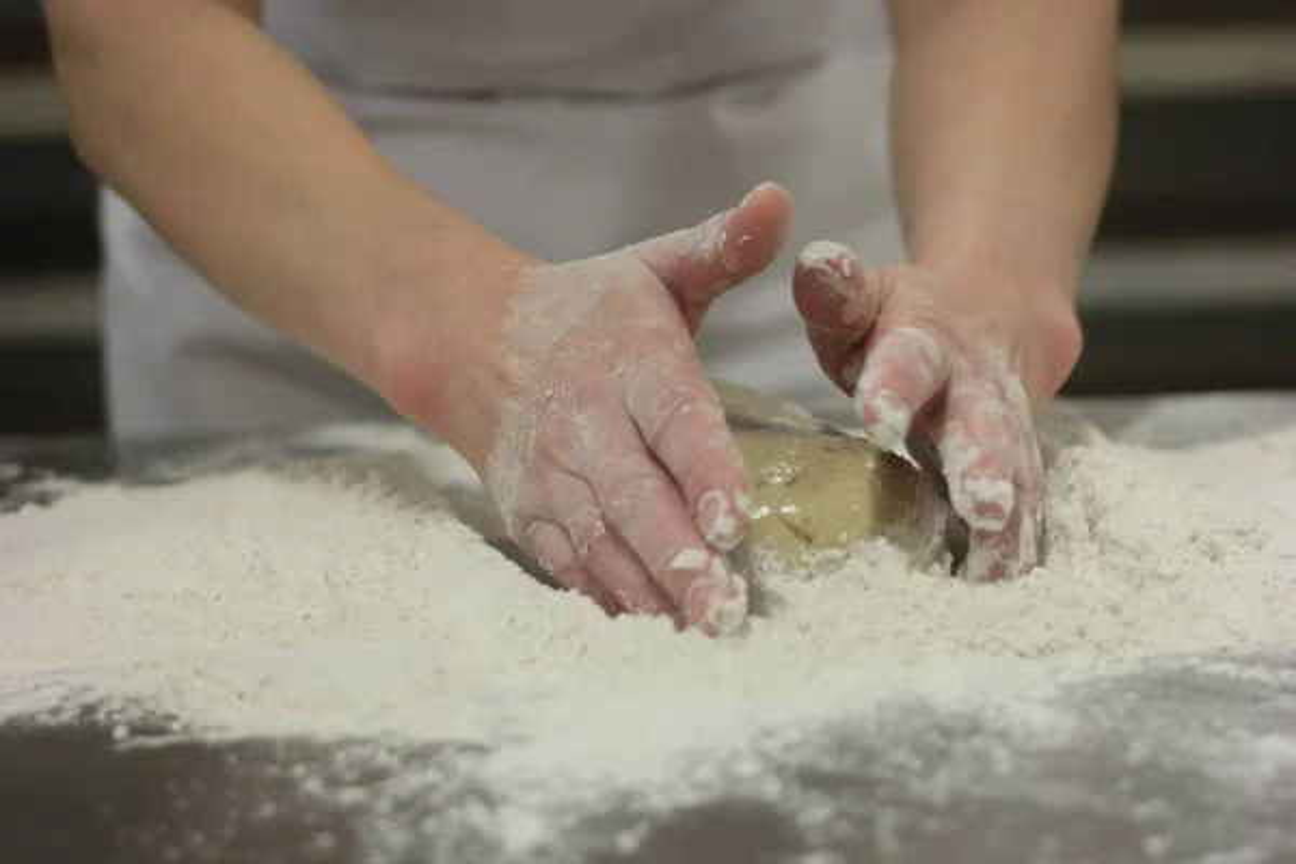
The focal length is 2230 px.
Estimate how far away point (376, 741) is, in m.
0.747
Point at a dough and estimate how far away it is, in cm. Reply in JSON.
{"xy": [826, 489], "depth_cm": 85.3}
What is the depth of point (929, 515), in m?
0.851
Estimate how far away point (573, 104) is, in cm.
119.7
